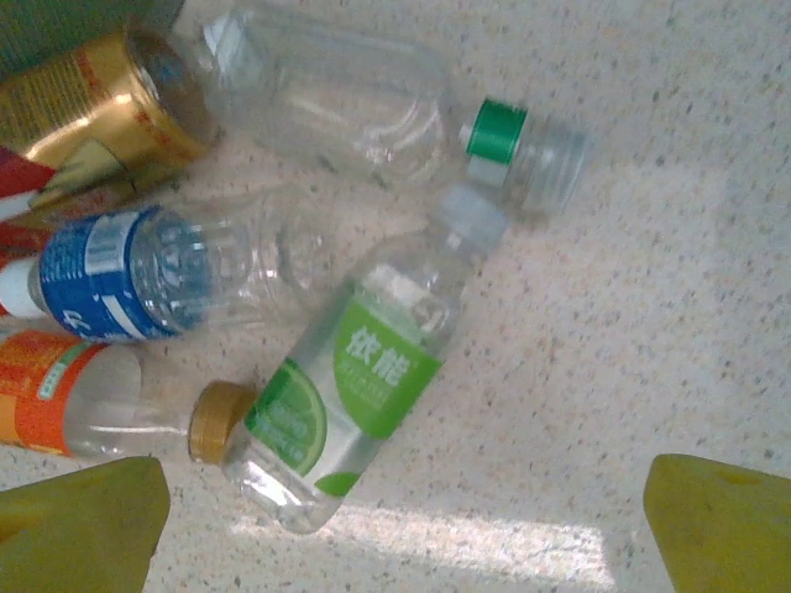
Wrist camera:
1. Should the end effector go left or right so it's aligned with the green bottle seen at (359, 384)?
left
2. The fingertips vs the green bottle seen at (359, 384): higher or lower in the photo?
lower
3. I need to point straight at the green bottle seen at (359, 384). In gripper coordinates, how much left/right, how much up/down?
left: 0.7 in, then down: 1.7 in
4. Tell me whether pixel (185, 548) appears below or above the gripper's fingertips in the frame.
below
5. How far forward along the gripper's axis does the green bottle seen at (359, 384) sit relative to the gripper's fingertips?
about 3.5 in
